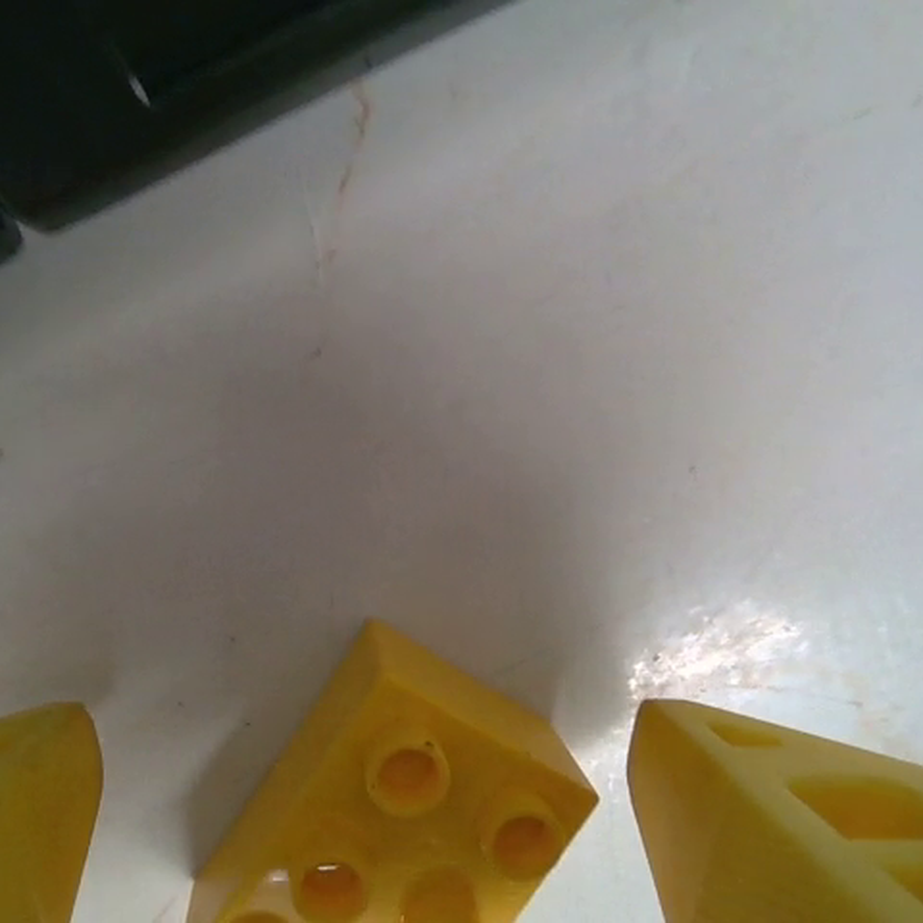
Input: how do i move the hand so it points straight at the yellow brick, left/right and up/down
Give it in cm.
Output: right by 0.4 and down by 0.0
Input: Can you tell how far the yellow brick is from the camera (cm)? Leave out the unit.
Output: 8.6
